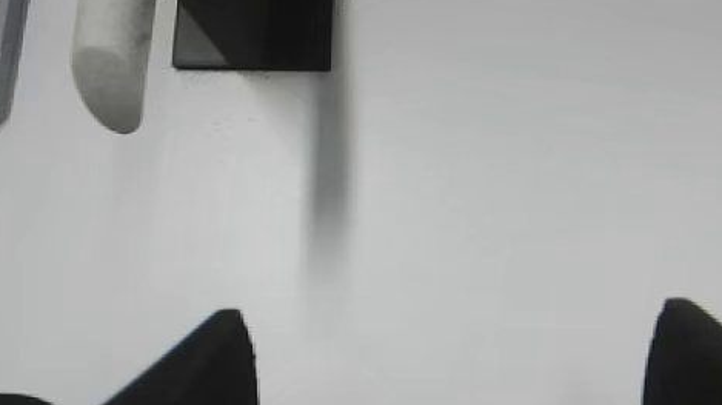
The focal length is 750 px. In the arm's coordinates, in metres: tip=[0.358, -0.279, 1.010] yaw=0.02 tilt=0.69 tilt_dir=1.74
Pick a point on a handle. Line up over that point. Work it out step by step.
Handle: at (116, 5)
Spot straight below the gripper: (504, 388)
Gap right in the picture: about -0.108 m
Gap up in the picture: about 0.110 m
Picture right, in the arm's axes = (cos(yaw), sin(yaw)) = (cos(0.02), sin(0.02)) = (1.000, 0.020)
Picture up, in the arm's axes = (-sin(yaw), cos(yaw)) = (-0.020, 1.000)
Move = gap right * picture right + gap up * picture up = -0.108 * (1.000, 0.020) + 0.110 * (-0.020, 1.000) = (-0.110, 0.108) m
New position = tip + move = (0.358, -0.279) + (-0.110, 0.108) = (0.248, -0.171) m
Length of the move = sqrt((-0.110)^2 + 0.108^2) = 0.154 m
Lined up to begin with (within 0.02 m)? 0.154 >= 0.02, so no
